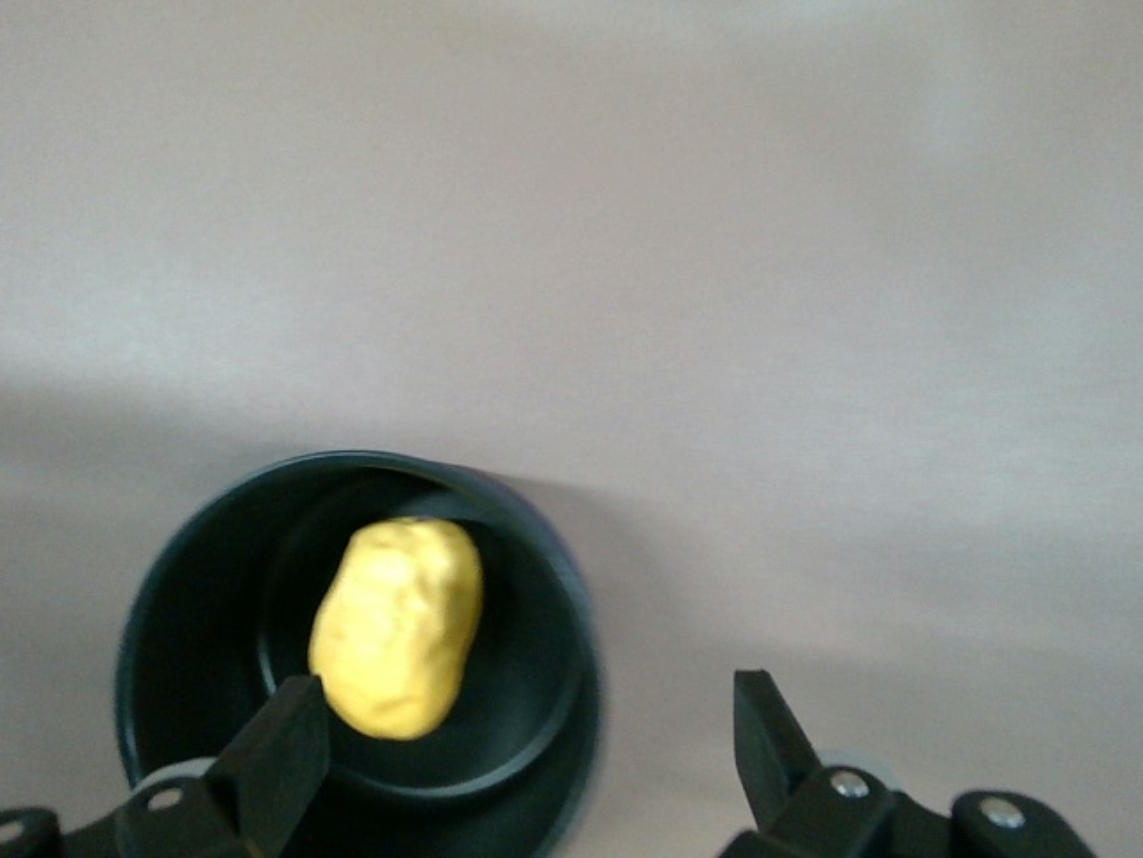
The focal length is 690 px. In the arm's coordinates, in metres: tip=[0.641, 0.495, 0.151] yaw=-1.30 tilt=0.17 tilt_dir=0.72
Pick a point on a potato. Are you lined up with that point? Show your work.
Potato: at (397, 626)
Spot straight below the gripper: (574, 576)
Error right in the picture ~ -0.063 m
Error up in the picture ~ -0.010 m
Picture right, in the arm's axes = (cos(yaw), sin(yaw)) = (cos(-1.30), sin(-1.30)) = (0.267, -0.964)
Picture up, in the arm's axes = (-sin(yaw), cos(yaw)) = (0.964, 0.267)
Move = error right * picture right + error up * picture up = -0.063 * (0.267, -0.964) + (-0.010) * (0.964, 0.267) = (-0.026, 0.058) m
Target = tip + move = (0.641, 0.495) + (-0.026, 0.058) = (0.615, 0.553) m
Distance to move = sqrt((-0.026)**2 + 0.058**2) = 0.064 m
Lined up (within 0.02 m)? 0.064 >= 0.02, so no
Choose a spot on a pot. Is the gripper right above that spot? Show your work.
Pot: at (536, 715)
Spot straight below the gripper: (574, 576)
Error right in the picture ~ -0.017 m
Error up in the picture ~ -0.060 m
Picture right, in the arm's axes = (cos(yaw), sin(yaw)) = (cos(-1.30), sin(-1.30)) = (0.267, -0.964)
Picture up, in the arm's axes = (-sin(yaw), cos(yaw)) = (0.964, 0.267)
Move = error right * picture right + error up * picture up = -0.017 * (0.267, -0.964) + (-0.060) * (0.964, 0.267) = (-0.062, 0.000) m
Target = tip + move = (0.641, 0.495) + (-0.062, 0.000) = (0.579, 0.495) m
Distance to move = sqrt((-0.062)**2 + 0.000**2) = 0.062 m
Lined up (within 0.02 m)? 0.062 >= 0.02, so no
